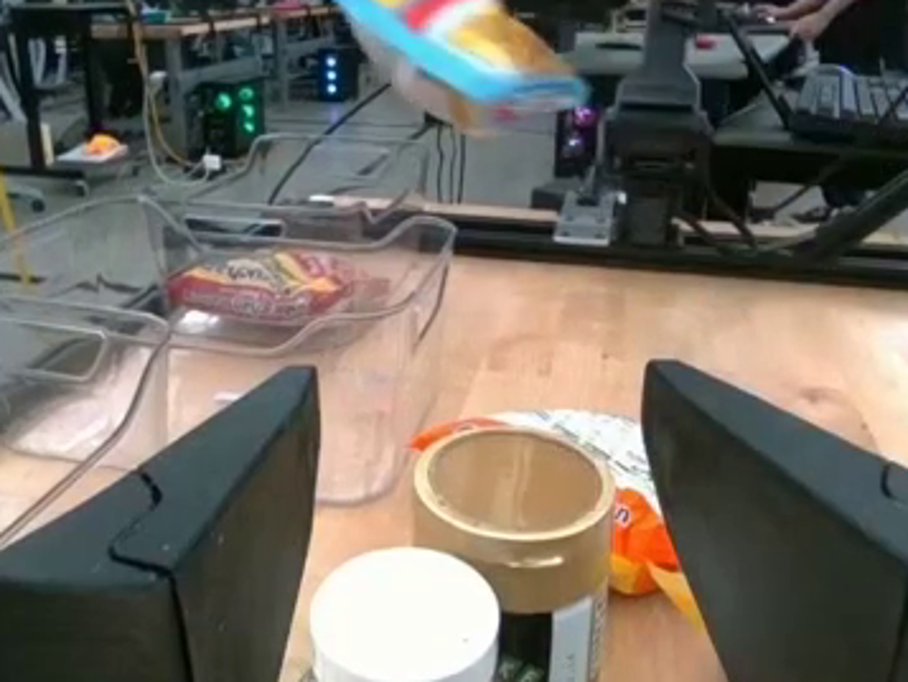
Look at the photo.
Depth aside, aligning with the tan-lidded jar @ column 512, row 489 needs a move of 2 centimeters right and 10 centimeters down.
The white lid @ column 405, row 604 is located 11 centimeters from the end effector's fingertips.
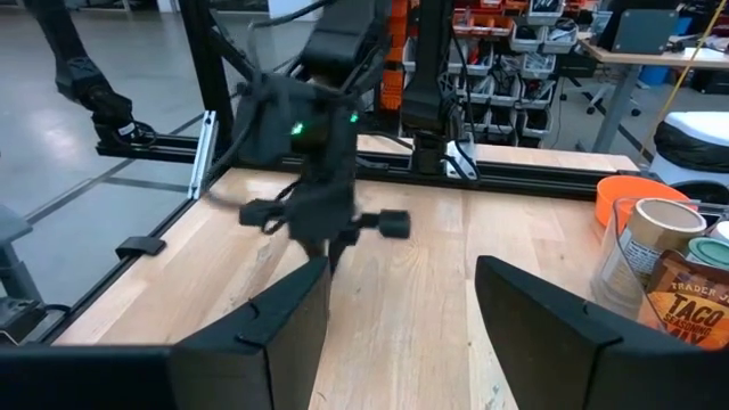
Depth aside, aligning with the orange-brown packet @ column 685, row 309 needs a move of 25 centimeters right and 13 centimeters down.
